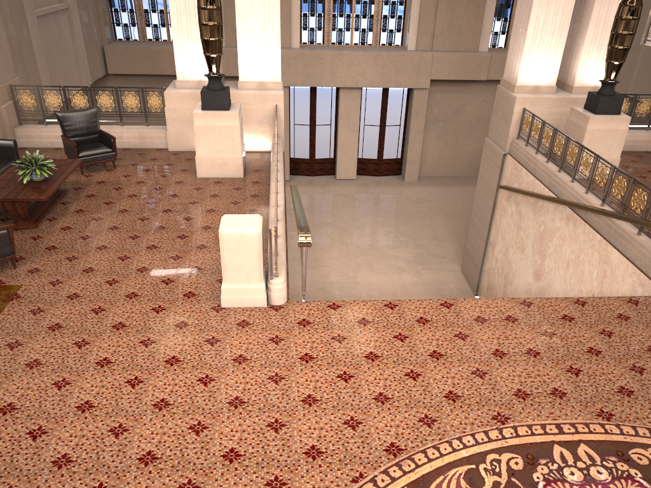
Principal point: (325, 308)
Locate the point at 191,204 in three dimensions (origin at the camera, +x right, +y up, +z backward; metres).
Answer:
(-1.83, 1.42, -7.63)

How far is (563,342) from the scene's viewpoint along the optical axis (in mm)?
5133

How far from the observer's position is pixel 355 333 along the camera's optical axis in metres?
5.16

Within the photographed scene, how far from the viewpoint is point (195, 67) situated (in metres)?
9.18

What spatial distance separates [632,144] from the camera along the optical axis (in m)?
10.3

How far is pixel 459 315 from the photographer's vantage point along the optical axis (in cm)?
546

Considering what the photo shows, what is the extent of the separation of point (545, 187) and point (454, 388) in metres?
5.28

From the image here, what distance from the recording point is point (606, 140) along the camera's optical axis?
8678 millimetres

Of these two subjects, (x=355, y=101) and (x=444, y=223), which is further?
(x=355, y=101)

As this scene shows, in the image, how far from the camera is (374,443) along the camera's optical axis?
4.01m

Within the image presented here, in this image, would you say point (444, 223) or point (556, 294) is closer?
point (556, 294)

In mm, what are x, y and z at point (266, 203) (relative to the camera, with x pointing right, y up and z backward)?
(-813, 1456, -7744)

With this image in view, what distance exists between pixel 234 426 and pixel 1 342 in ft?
7.76

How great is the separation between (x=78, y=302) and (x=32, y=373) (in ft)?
3.58

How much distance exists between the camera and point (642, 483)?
378 cm

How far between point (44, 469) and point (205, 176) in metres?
5.69

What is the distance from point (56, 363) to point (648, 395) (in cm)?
487

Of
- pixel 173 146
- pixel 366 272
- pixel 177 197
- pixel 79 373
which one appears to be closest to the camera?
pixel 79 373

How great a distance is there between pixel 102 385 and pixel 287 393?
4.84 feet

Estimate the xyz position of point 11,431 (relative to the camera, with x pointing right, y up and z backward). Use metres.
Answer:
(-2.24, -0.88, -4.01)

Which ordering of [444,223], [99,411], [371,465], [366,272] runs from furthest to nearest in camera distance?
[444,223]
[366,272]
[99,411]
[371,465]

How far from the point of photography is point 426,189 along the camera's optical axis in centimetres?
1681

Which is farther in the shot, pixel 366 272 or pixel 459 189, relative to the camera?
pixel 459 189
